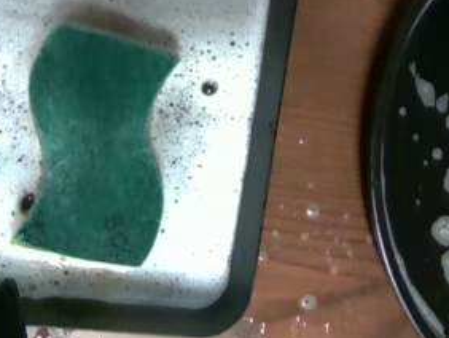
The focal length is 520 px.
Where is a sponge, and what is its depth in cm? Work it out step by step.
Position in the image: (97, 149)
Opposite edges: (84, 259), (107, 34)
Span in pixels = sqrt((107 - 84)^2 + (259 - 34)^2) = 226 px
Physical span: about 11.2 cm
Distance = focal length * physical span / span in pixels = 520 * 11.2 / 226 = 25.8 cm
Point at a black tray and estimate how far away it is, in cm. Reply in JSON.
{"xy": [422, 27], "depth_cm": 33.4}
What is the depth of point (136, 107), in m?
0.263
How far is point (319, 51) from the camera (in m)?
0.324
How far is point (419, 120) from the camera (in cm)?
33.6
